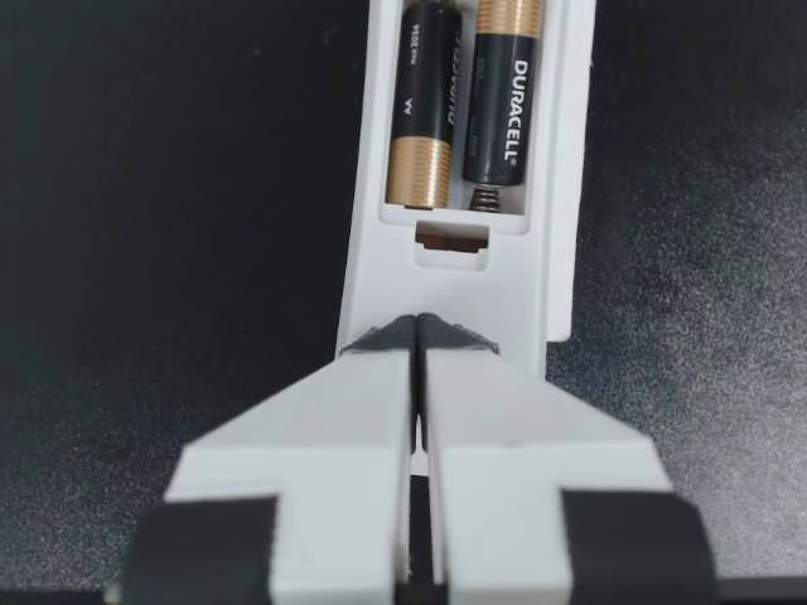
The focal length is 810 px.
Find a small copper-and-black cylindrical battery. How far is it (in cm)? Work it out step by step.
Position in the image: (424, 110)
Opposite edges: (395, 100), (455, 106)
Size in the image = sqrt((455 - 395)**2 + (106 - 100)**2) = 60 px
Physical size ~ 1.4 cm
Distance = focal length * physical size / size in the image = 810 * 1.4 / 60 = 18.9 cm
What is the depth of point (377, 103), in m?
0.176
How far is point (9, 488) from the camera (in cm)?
19.8
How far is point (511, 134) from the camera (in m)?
0.174
